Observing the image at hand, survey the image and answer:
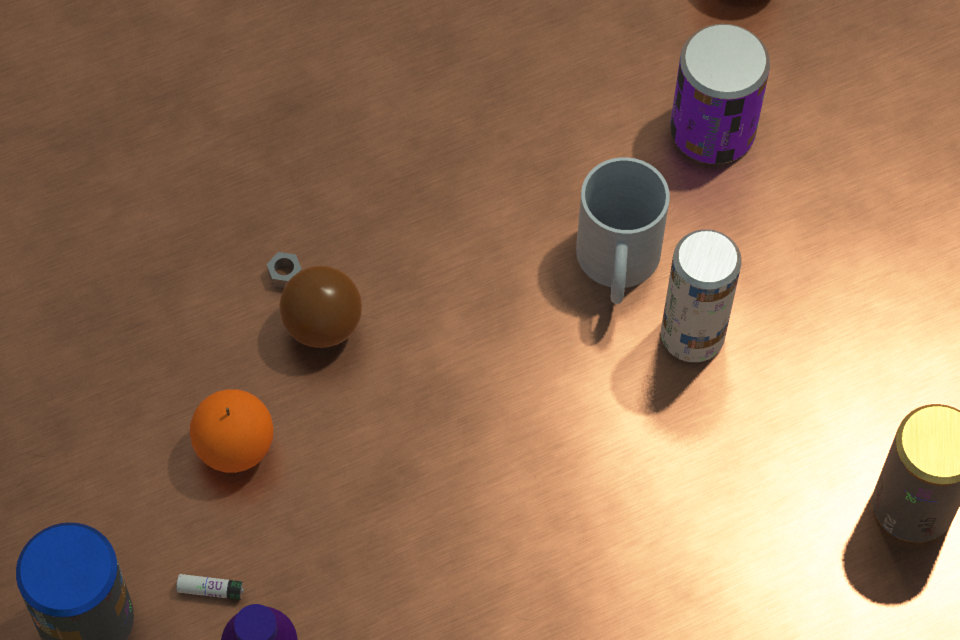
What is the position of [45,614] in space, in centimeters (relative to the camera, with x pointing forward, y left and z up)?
(172.3, 31.5, -21.4)

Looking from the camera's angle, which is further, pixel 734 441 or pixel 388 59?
pixel 388 59

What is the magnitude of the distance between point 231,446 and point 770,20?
631 mm

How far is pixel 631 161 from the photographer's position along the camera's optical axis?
192.3 centimetres

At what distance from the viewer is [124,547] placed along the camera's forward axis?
1861mm

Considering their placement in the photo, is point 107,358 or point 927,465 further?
point 107,358

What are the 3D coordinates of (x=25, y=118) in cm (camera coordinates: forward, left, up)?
(204.4, 39.1, 17.3)

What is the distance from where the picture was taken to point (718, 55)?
1.948 meters

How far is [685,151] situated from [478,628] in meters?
0.463

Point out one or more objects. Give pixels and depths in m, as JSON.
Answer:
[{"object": "mug", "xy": [622, 207], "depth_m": 1.989}, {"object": "can", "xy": [921, 475], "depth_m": 1.765}]

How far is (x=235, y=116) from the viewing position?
204.7cm

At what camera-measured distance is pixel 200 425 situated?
185.2 cm

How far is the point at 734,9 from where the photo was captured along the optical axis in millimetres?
2103

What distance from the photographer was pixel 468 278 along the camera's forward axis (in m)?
1.975

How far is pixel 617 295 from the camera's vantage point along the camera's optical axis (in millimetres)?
1907

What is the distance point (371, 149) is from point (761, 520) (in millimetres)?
465

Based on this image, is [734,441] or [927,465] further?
[734,441]

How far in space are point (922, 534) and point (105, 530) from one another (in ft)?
2.098
